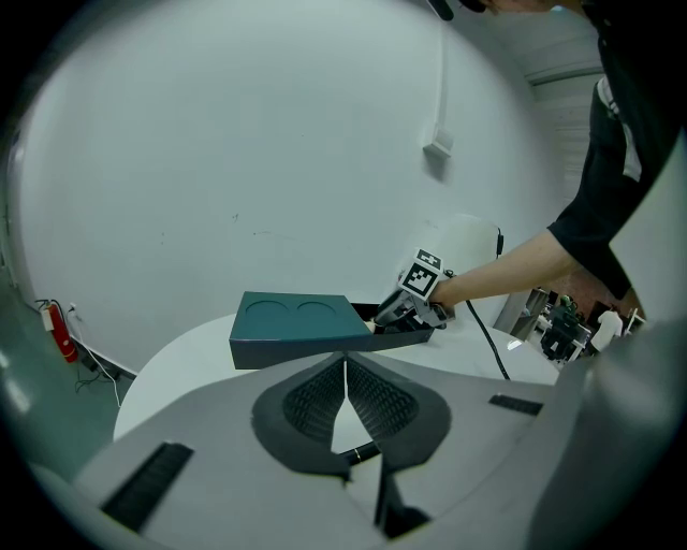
The camera is separated from pixel <236, 215> by 37 cm.
The distance from the camera to pixel <196, 266> is 39 cm.
The direct distance between pixel <354, 392> and pixel <196, 266> works out to 54 cm.
In this image, the depth of pixel <318, 229> is roughly 43 cm.
Measured from the camera, the closer of pixel <354, 392> and pixel <229, 213> is pixel <354, 392>.
In camera coordinates, pixel <370, 297> has a depth of 55 cm.
The estimated distance from pixel <318, 229> to pixel <229, 213> is 25 cm.
